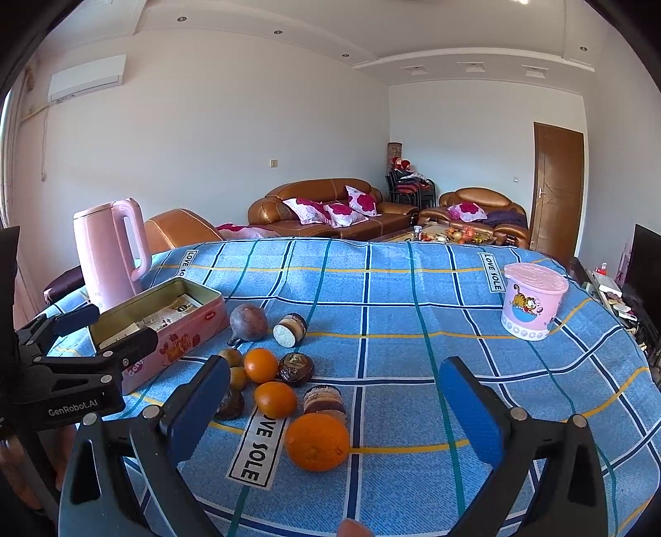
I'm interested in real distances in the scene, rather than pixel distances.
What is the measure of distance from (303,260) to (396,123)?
454.4 cm

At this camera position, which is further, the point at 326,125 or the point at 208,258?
the point at 326,125

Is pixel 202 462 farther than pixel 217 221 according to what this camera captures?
No

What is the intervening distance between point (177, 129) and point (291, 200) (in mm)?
1410

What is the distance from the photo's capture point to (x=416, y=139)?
3700 millimetres

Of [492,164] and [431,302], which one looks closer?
[431,302]

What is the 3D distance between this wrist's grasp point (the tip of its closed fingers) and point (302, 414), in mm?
115

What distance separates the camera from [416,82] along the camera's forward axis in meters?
3.233

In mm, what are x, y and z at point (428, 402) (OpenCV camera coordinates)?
(87, 108, 203)

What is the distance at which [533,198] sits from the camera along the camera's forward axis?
109.66 inches

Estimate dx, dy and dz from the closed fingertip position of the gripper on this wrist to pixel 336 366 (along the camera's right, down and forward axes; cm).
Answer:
(0.2, 5.2, 13.4)

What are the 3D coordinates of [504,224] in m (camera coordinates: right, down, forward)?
(2.123, -0.751, 2.569)

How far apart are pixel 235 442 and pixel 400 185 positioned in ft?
13.258

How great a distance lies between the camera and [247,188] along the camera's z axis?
8.077ft

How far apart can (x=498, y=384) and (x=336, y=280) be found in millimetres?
297

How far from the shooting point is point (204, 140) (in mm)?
1945

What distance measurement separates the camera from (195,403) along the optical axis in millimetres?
72

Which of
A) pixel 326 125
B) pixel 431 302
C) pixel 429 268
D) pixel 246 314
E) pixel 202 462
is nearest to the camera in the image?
pixel 202 462

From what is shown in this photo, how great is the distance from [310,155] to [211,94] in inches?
58.71

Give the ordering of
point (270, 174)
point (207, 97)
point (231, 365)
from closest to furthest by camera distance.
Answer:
point (231, 365), point (207, 97), point (270, 174)

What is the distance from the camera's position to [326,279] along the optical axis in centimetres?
43.2

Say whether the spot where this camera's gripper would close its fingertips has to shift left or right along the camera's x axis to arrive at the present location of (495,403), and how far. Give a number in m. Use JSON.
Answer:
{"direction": "right", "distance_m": 0.055}

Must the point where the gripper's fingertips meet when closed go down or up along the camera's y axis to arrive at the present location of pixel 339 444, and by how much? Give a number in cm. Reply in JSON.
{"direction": "down", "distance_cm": 7.3}

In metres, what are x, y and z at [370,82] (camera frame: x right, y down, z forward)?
(0.620, -3.412, 3.247)

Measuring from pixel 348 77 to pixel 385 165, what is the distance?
5.538 ft

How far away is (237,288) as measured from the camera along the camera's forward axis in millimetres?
433

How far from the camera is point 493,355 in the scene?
0.254 meters
